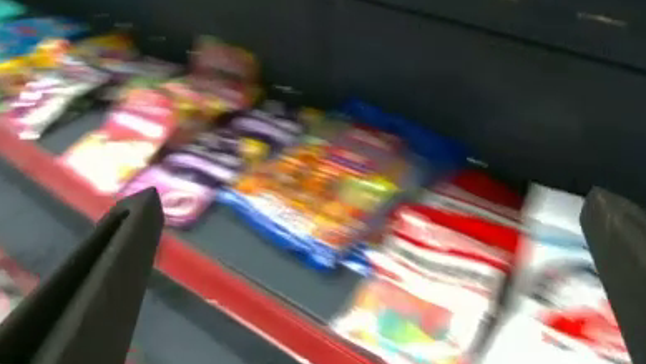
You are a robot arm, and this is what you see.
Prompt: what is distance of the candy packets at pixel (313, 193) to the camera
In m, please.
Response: 0.588 meters.

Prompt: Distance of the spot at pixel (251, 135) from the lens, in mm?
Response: 711 millimeters.

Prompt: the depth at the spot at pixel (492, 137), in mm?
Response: 631 millimeters.

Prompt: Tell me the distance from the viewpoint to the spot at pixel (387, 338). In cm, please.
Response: 46.9 centimeters.

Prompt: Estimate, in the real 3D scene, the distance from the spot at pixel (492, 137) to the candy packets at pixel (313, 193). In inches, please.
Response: 8.6 inches.

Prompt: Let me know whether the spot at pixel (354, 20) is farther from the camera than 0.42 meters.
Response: Yes.

